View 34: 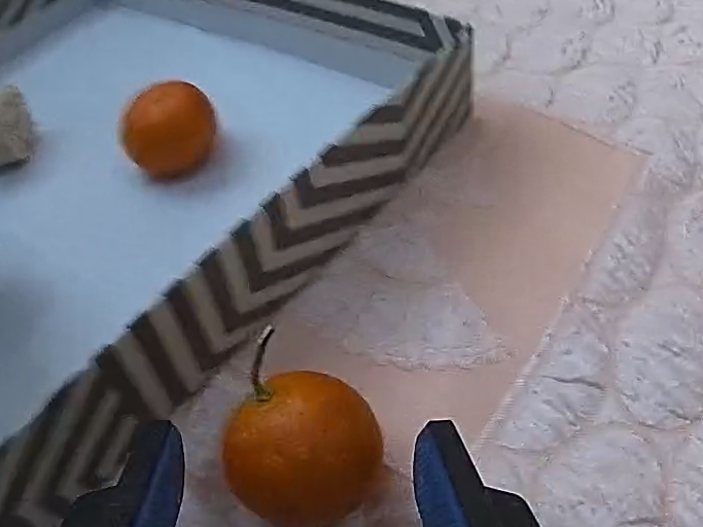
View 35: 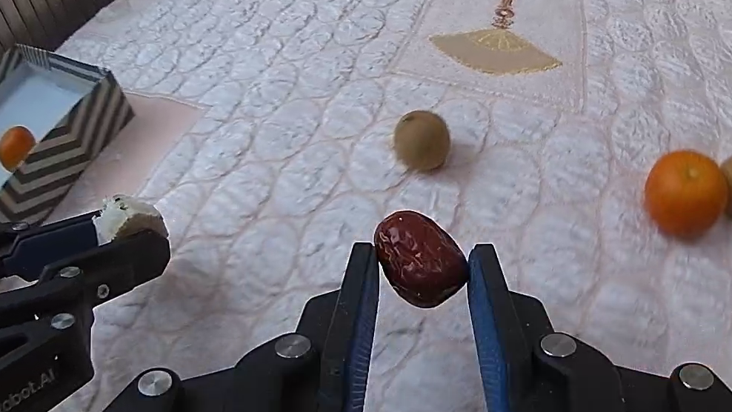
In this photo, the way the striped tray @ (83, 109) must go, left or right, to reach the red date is right.
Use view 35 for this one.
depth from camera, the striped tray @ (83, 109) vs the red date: farther
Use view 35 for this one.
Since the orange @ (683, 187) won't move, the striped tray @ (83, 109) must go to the right in the image to meet it.
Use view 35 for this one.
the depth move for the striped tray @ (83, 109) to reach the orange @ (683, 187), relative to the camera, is closer
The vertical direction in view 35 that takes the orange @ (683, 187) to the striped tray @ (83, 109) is up.
